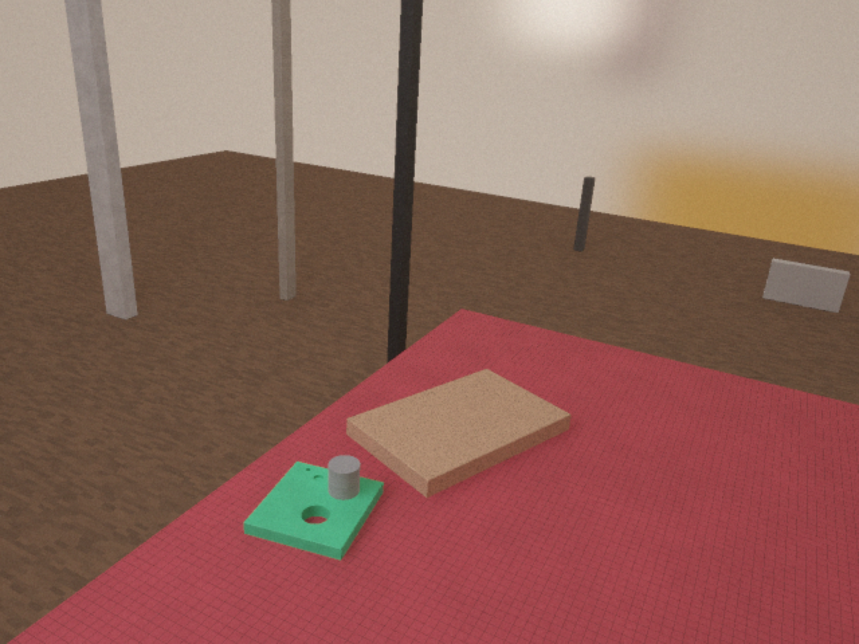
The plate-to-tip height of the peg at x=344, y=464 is 3.0 centimeters.
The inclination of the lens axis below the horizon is 23°.
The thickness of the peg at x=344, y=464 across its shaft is 2.9 centimeters.
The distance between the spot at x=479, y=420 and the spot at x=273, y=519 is 25.9 centimeters.
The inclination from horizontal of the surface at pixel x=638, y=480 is 0°.
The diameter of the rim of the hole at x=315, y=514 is 2.6 centimeters.
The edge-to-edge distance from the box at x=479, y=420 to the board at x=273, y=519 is 2.8 centimeters.
